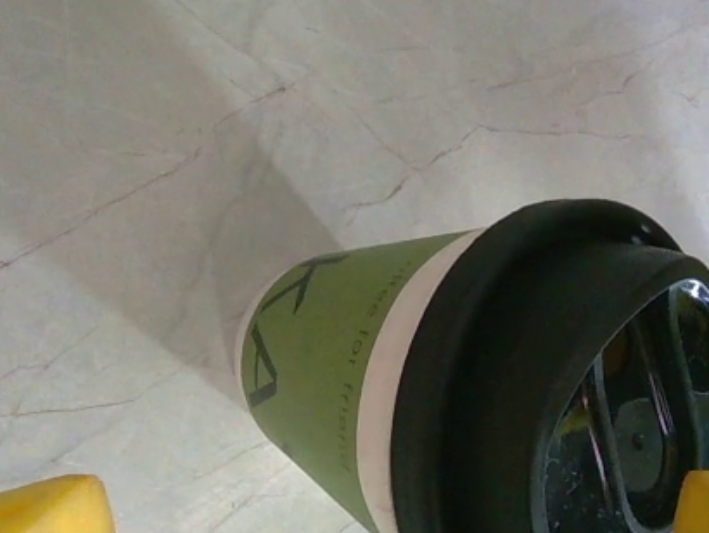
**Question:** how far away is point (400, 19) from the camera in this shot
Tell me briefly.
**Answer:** The range from the camera to point (400, 19) is 24.1 cm.

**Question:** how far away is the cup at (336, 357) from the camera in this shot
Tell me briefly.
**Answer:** The range from the camera to the cup at (336, 357) is 14.1 cm.

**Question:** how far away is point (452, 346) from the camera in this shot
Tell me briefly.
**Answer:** The range from the camera to point (452, 346) is 11.4 cm.

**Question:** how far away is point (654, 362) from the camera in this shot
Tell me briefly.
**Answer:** The range from the camera to point (654, 362) is 12.3 cm.

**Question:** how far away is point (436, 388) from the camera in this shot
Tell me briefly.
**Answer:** The range from the camera to point (436, 388) is 11.3 cm.

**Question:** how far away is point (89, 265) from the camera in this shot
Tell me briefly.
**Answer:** The range from the camera to point (89, 265) is 19.2 cm.

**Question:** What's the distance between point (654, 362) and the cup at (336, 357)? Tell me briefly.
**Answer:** The straight-line distance between point (654, 362) and the cup at (336, 357) is 6.2 cm.

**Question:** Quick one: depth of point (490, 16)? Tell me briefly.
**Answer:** Along the camera's viewing axis, point (490, 16) is 26.3 cm out.

